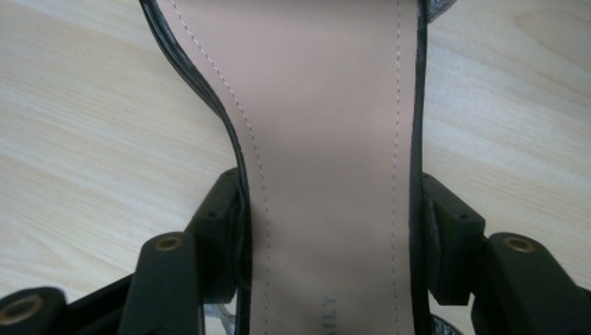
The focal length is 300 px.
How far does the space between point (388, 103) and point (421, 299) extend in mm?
51

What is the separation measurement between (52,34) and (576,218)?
0.275 m

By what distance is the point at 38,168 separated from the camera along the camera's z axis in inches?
6.56

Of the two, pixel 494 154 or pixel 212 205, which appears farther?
pixel 494 154

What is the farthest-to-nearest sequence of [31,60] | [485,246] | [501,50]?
[31,60]
[501,50]
[485,246]

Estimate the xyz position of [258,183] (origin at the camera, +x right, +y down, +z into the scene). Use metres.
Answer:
(-0.010, 0.004, 0.079)

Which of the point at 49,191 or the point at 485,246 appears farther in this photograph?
the point at 49,191

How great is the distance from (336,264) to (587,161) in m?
0.138

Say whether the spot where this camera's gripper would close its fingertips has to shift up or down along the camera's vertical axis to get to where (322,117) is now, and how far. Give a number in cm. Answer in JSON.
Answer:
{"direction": "up", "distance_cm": 1.9}

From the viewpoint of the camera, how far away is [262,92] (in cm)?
7.7

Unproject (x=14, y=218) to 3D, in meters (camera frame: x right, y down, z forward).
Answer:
(-0.159, 0.029, 0.171)

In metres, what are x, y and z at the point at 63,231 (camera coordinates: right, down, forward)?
(-0.130, 0.036, 0.169)

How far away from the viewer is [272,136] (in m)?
0.078

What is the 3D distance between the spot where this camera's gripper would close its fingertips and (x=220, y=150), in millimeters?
64

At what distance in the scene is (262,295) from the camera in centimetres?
8.0

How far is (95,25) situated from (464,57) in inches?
7.20

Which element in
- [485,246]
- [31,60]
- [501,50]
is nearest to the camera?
[485,246]

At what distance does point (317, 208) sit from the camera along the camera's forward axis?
79 millimetres

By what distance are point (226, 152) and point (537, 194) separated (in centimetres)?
15.0

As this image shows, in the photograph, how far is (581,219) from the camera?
140 millimetres

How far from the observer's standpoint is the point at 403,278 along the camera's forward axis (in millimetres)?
78

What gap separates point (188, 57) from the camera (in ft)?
0.252

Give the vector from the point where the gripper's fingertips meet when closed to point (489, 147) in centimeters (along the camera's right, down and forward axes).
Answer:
(8.2, -1.6, 2.8)

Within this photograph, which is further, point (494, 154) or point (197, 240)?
point (494, 154)

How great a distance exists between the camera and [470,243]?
2.74 inches

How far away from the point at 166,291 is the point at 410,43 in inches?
3.03

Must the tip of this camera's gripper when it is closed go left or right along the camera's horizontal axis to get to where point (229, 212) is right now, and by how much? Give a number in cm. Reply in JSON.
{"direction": "left", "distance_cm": 2.5}
